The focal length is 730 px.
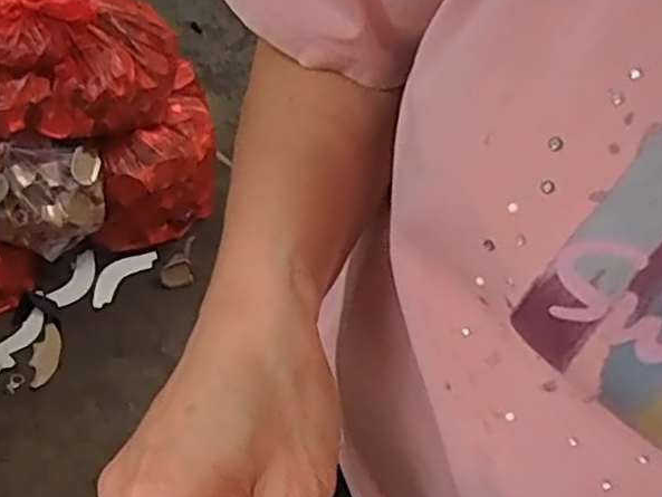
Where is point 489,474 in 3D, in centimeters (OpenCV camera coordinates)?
(4.9, 7.3, 24.6)

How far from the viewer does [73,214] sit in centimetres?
101.2

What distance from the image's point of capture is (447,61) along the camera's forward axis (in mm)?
238

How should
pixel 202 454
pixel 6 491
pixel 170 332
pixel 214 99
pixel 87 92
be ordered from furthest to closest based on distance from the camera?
pixel 214 99, pixel 170 332, pixel 87 92, pixel 6 491, pixel 202 454

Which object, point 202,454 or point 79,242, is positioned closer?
point 202,454

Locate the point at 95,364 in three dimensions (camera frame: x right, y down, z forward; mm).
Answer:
(-355, 174, 1046)

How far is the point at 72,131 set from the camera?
0.998 m

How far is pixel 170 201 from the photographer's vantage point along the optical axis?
1137 mm

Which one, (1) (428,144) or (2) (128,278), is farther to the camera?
(2) (128,278)

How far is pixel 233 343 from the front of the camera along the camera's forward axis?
215 millimetres

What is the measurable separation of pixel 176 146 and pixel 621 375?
100.0 cm

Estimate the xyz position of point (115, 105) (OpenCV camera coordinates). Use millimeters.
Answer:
(-313, -208, 1023)

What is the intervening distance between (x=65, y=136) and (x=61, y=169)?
0.154 ft

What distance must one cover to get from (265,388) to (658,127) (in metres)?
0.117

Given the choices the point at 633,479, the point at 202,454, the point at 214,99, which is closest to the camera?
the point at 202,454

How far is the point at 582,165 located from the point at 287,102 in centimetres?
12.8

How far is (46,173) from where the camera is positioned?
988 mm

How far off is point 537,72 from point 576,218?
3.9 centimetres

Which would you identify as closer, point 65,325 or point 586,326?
point 586,326

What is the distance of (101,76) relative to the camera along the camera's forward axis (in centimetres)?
102.0

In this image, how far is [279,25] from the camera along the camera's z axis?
0.979 ft

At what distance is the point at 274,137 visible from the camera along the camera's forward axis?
289 mm

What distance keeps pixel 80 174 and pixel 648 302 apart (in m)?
0.936
